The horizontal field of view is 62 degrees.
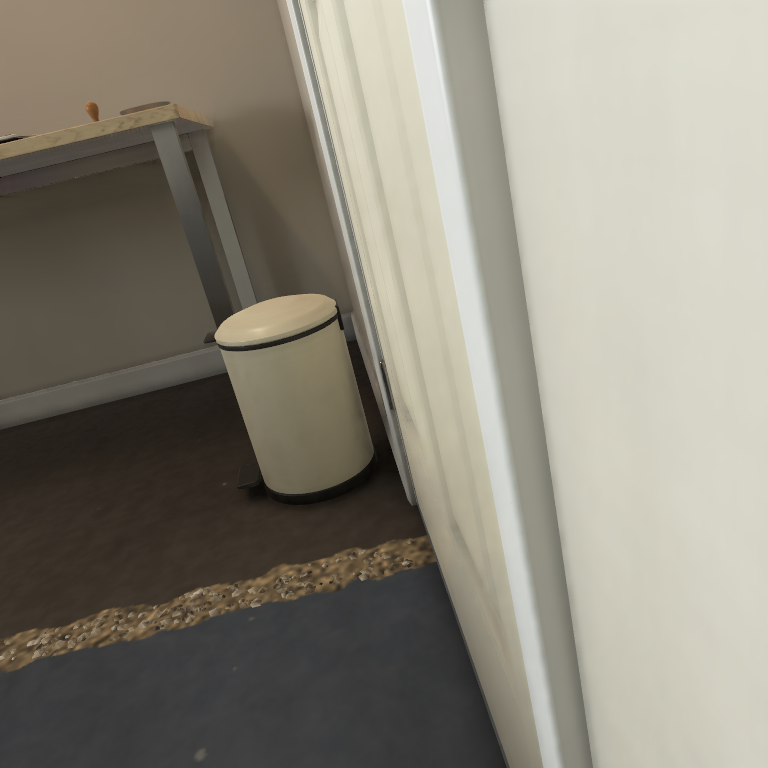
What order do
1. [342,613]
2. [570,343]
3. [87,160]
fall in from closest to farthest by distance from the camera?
[570,343]
[342,613]
[87,160]

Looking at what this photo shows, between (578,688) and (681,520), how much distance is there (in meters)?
0.148

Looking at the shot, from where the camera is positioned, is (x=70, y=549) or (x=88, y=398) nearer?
(x=70, y=549)

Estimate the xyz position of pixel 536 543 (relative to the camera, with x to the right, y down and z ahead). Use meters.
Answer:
(0.051, 0.054, 0.214)

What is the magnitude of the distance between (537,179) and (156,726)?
3.002ft

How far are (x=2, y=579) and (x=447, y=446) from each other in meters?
1.157

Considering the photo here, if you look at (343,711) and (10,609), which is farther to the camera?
(10,609)

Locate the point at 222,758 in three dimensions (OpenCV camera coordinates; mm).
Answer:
(-196, 454, 771)

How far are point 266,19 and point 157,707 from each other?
1.837 meters

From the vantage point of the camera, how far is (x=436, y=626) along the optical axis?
0.893 meters

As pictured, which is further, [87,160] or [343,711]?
[87,160]

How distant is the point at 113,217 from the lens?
2023 mm

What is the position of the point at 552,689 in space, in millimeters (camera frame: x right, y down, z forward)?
(63, 114, 238)

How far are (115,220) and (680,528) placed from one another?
85.91 inches

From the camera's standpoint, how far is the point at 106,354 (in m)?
2.168

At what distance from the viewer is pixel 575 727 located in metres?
0.246

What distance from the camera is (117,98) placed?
75.25 inches

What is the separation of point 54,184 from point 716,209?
2.243 meters

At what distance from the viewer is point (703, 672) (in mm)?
129

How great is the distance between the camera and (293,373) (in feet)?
3.858

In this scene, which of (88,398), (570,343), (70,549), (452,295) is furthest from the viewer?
(88,398)

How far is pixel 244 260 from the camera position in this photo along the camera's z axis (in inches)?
80.83

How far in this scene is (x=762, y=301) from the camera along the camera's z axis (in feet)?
0.270
